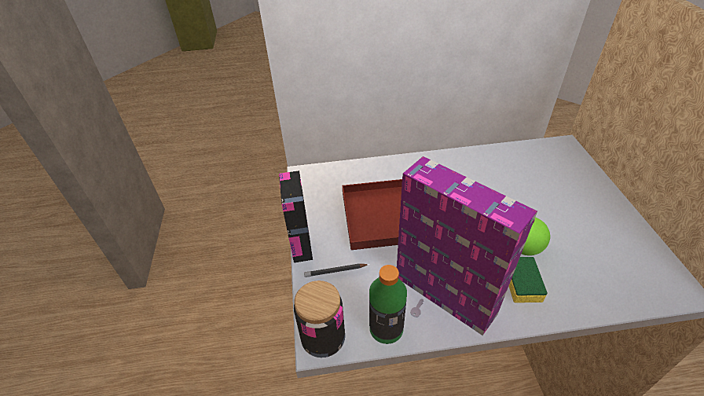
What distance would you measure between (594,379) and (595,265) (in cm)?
54.1

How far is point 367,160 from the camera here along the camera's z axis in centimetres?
112.5

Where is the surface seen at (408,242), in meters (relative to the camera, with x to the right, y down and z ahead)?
(0.099, 0.079, 0.762)

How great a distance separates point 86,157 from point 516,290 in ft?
4.89

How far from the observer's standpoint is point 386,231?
94.4 cm

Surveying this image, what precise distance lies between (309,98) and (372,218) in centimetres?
39.3

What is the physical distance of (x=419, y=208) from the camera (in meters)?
0.69

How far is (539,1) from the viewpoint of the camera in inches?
41.49

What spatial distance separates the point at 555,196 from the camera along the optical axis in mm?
1008

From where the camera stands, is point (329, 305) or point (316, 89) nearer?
point (329, 305)

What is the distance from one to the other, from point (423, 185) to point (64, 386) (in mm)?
1680

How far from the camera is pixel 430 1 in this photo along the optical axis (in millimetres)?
1019

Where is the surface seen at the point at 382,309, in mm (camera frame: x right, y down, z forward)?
(48, 178, 685)

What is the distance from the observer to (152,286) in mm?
1912

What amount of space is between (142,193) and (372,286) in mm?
1644

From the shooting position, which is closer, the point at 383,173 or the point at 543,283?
the point at 543,283

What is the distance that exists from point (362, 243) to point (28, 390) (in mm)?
1536

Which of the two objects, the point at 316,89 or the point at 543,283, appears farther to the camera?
the point at 316,89

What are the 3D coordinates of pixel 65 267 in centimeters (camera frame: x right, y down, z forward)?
(-133.3, 32.4, 200.4)

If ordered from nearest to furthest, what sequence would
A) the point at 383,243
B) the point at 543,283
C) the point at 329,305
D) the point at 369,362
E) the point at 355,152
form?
the point at 329,305 < the point at 369,362 < the point at 543,283 < the point at 383,243 < the point at 355,152

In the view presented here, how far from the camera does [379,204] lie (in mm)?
1004

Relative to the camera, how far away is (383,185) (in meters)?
1.03

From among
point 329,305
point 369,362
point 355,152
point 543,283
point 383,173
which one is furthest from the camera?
point 355,152
